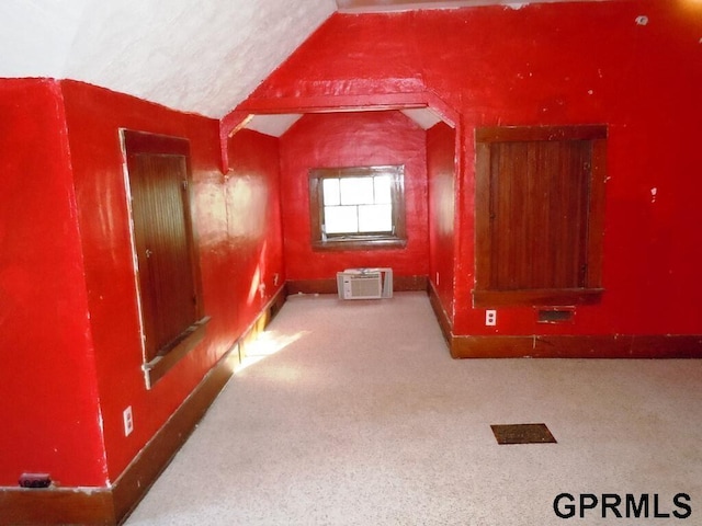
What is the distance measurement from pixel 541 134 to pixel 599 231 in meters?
0.93

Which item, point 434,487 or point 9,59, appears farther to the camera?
point 434,487

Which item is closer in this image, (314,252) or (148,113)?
(148,113)

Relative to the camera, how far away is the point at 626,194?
428 cm

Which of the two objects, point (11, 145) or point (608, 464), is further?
point (608, 464)

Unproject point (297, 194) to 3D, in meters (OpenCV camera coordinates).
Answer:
(-0.71, -0.91, 7.06)

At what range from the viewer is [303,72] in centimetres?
426

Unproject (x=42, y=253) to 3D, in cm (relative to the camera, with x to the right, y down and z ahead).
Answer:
(-132, -4, 226)

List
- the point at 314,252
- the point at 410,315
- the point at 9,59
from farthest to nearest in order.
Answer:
the point at 314,252, the point at 410,315, the point at 9,59

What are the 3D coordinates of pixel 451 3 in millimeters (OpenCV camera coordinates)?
(777, -2009, 4102)

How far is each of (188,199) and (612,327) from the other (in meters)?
3.54

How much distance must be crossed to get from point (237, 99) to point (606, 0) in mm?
2932

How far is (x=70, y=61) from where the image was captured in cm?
202

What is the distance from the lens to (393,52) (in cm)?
424

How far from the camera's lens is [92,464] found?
7.97 feet

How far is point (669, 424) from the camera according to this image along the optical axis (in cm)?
331

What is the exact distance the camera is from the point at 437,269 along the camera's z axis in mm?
6102

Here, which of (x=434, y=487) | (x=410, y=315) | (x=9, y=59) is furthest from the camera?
(x=410, y=315)

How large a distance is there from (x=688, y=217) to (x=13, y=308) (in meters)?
4.67

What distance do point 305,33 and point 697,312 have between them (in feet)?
12.7

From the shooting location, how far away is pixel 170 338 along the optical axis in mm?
3215

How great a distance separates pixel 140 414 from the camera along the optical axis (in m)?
2.79

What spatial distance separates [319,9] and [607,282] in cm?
314
